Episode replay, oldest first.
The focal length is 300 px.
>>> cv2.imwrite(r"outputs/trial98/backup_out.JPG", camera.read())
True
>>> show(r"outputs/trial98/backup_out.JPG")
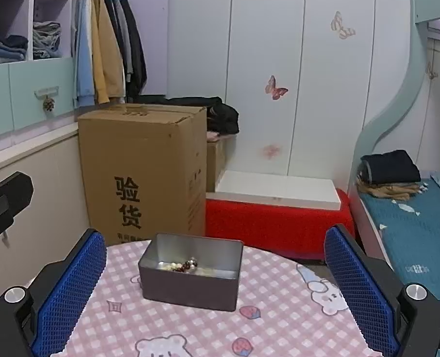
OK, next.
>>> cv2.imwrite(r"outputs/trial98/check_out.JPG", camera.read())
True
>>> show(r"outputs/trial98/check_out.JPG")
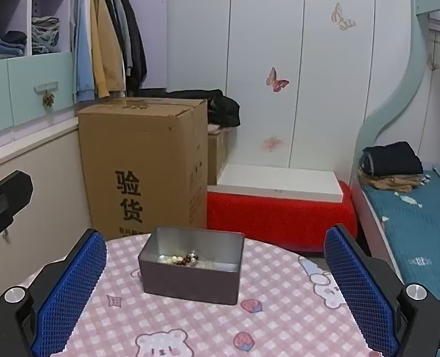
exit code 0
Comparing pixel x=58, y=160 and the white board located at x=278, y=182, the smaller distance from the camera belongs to pixel x=58, y=160.
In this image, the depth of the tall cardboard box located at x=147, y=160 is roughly 106 centimeters.
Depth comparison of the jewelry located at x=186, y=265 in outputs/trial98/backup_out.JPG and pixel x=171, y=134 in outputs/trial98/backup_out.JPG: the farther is pixel x=171, y=134 in outputs/trial98/backup_out.JPG.
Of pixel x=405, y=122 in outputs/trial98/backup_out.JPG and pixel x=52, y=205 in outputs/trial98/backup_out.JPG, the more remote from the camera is pixel x=405, y=122 in outputs/trial98/backup_out.JPG.
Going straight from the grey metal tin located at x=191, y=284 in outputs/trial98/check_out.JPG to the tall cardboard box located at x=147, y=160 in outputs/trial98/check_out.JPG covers 73 centimeters.
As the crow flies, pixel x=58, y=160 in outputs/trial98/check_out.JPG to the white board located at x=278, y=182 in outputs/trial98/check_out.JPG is 107 centimeters.
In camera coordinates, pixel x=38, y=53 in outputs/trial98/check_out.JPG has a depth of 94 centimeters.
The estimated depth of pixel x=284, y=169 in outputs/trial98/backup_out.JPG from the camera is 176 centimeters.
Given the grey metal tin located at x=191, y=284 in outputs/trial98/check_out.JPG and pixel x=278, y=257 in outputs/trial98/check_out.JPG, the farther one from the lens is pixel x=278, y=257 in outputs/trial98/check_out.JPG.
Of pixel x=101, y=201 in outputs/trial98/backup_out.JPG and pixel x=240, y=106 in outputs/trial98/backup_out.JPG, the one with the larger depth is pixel x=240, y=106 in outputs/trial98/backup_out.JPG.
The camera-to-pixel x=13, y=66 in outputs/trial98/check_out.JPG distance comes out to 80 centimeters.
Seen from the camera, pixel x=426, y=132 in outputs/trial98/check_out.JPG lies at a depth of 147 centimeters.
